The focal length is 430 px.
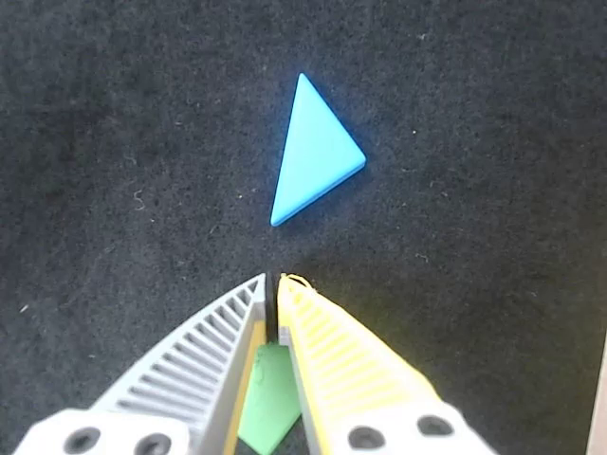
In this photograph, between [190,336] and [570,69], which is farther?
[570,69]

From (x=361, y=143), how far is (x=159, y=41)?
0.244 feet

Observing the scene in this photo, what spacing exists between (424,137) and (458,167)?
0.014m

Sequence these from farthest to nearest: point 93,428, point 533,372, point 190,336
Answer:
point 533,372
point 190,336
point 93,428

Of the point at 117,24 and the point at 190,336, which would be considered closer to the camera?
the point at 190,336

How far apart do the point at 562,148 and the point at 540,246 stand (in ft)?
0.099

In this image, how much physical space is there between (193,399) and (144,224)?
70 millimetres

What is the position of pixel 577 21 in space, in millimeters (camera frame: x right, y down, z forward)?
(87, -61, 131)

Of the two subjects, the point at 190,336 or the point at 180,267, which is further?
the point at 180,267

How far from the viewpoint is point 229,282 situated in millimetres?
134

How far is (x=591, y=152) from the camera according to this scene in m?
0.128

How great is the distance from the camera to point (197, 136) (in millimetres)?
139

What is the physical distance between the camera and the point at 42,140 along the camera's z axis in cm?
14.3

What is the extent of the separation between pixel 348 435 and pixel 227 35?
12.2cm

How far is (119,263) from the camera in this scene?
0.138 meters

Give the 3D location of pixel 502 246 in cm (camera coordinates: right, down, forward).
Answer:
(6.2, 0.7, 12.8)

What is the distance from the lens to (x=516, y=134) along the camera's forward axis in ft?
0.426

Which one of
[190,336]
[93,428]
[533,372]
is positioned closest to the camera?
[93,428]

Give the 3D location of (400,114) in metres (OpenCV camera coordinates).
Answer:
(0.033, -0.033, 0.133)

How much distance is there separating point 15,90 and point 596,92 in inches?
7.27

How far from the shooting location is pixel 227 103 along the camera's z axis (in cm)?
13.9

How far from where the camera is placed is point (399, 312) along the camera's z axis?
129 mm

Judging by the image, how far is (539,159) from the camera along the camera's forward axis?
0.129 metres
